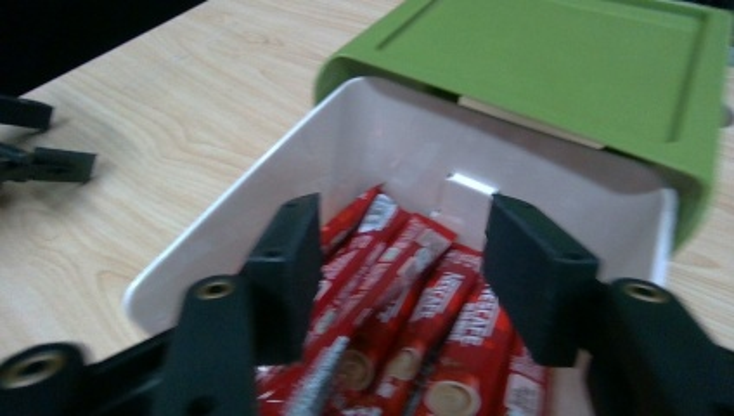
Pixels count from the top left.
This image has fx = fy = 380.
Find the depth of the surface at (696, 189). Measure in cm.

around 11.1 cm

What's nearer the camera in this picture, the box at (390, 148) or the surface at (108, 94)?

the box at (390, 148)

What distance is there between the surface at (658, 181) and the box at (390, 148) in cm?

around 11.0 cm

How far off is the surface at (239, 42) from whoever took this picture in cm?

around 41.9 cm

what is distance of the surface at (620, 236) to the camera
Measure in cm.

around 14.0 cm

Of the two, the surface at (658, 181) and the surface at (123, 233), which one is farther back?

the surface at (123, 233)

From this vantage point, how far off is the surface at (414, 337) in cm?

around 15.2 cm

